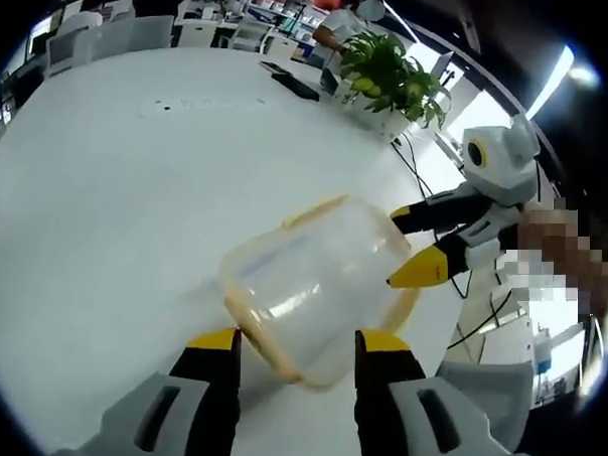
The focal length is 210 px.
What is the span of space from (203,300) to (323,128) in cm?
43.1

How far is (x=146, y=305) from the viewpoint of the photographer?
0.428 feet

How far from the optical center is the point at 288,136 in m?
0.358

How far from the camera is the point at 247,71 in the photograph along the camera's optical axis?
1.638 feet

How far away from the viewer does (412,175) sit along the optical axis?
0.567m

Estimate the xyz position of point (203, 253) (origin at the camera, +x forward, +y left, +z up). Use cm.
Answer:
(18.1, 9.3, -2.3)

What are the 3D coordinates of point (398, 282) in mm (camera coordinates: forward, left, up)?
(149, -73, -41)

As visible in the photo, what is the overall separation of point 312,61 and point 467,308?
9.828ft

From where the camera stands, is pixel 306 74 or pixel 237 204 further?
pixel 306 74

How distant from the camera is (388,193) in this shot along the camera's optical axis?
1.356ft

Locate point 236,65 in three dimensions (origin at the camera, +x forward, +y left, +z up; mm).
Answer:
(506, 211, 517)

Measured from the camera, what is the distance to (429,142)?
1217 mm

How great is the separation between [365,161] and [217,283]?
0.402 metres

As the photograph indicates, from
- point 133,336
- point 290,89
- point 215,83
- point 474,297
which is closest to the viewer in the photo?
point 133,336

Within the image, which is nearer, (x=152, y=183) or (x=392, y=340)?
(x=392, y=340)

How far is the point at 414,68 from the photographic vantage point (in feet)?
1.377

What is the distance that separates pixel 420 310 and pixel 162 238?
347mm

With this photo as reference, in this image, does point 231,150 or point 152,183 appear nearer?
point 152,183

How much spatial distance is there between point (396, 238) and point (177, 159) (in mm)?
272

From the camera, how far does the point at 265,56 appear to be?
723 mm

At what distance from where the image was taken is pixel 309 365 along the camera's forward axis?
0.162 meters

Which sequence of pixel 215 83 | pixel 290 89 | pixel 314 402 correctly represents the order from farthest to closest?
pixel 290 89
pixel 215 83
pixel 314 402

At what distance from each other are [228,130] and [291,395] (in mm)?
353
